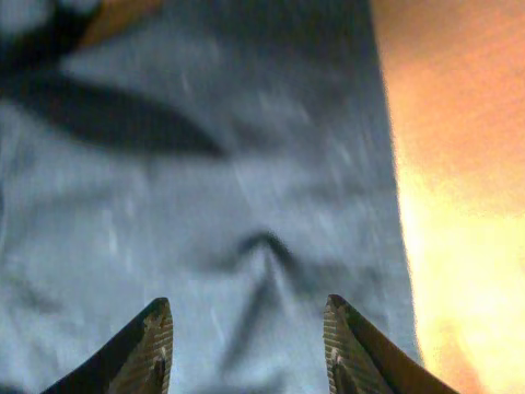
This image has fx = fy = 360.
In this picture, how far from the camera is the fabric located at (148, 167)? Round it.
around 17cm

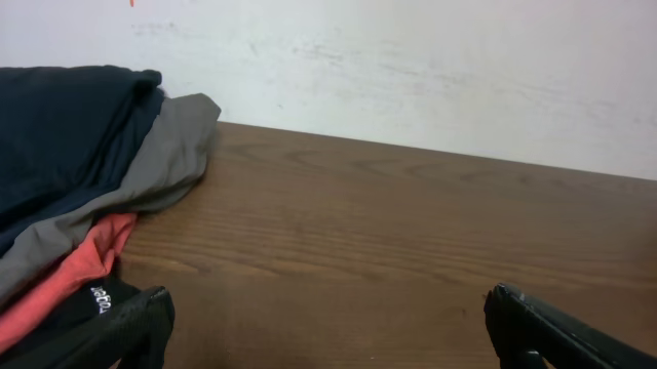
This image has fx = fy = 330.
In this picture, how far from the camera is the fabric located at (87, 262)? Round it.
around 24cm

